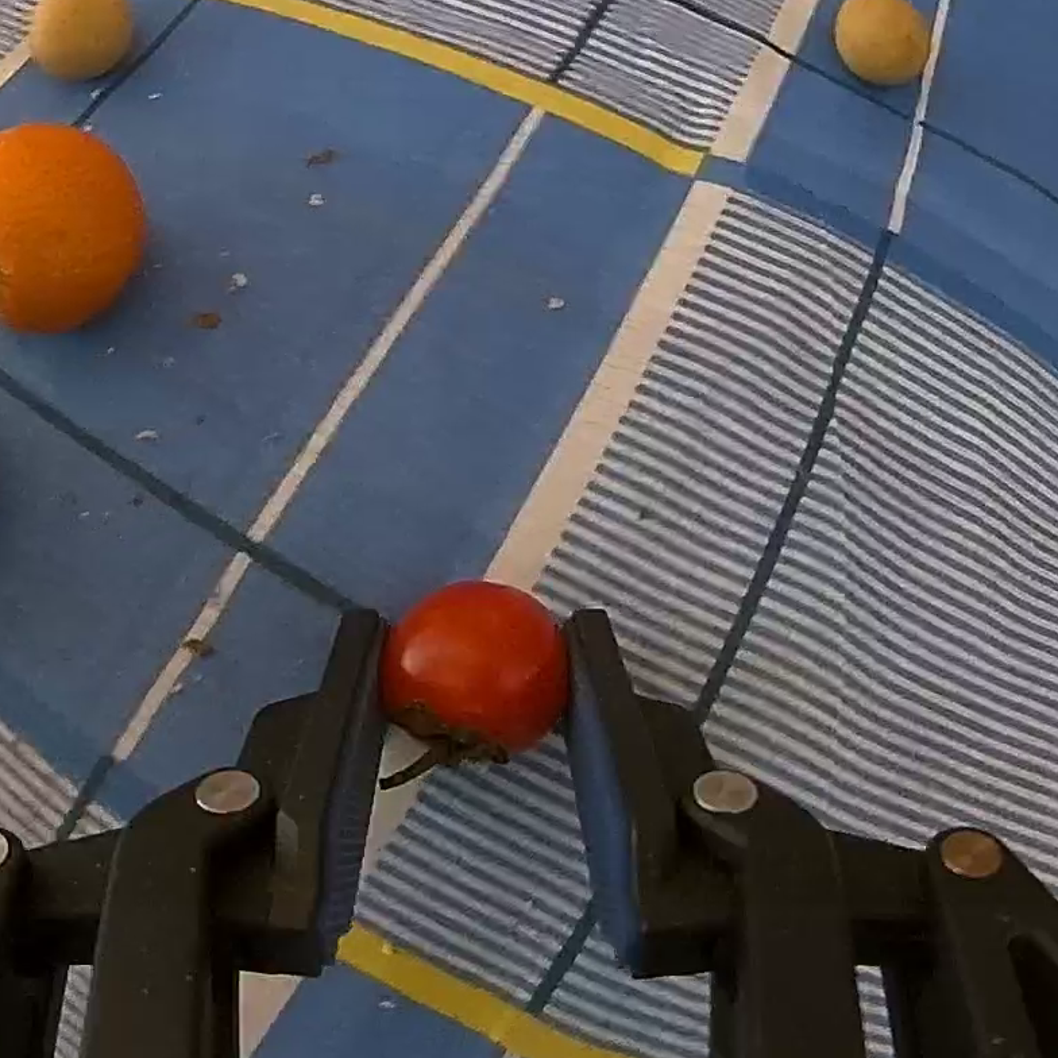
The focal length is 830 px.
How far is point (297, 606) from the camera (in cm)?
13.1
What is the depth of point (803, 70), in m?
0.173
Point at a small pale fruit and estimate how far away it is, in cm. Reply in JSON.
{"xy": [881, 39], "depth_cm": 16.2}
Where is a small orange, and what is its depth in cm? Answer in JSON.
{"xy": [42, 215], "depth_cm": 12.5}
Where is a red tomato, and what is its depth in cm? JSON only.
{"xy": [477, 672], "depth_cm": 10.4}
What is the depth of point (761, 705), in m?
0.123
